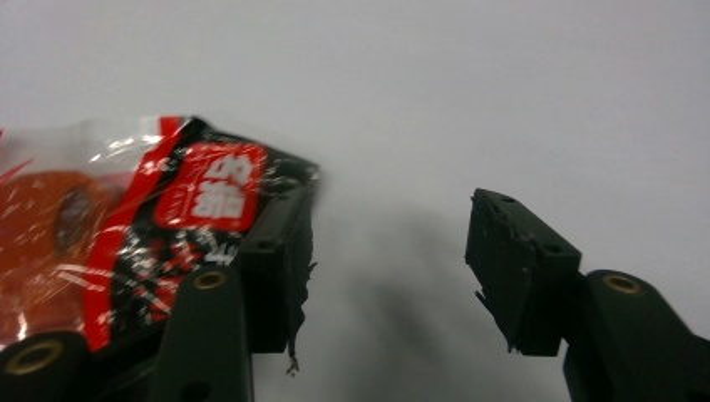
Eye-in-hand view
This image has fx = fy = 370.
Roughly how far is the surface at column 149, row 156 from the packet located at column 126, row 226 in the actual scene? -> ~0.033 metres.
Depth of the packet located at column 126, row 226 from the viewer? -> ~0.118 metres.
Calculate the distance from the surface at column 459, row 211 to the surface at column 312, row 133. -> ~0.074 metres.
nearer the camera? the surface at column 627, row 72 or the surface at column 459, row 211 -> The surface at column 459, row 211.
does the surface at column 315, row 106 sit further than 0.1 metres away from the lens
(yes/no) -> Yes.
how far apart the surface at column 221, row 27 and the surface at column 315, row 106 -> ~0.084 metres.
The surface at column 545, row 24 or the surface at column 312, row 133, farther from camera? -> The surface at column 545, row 24.
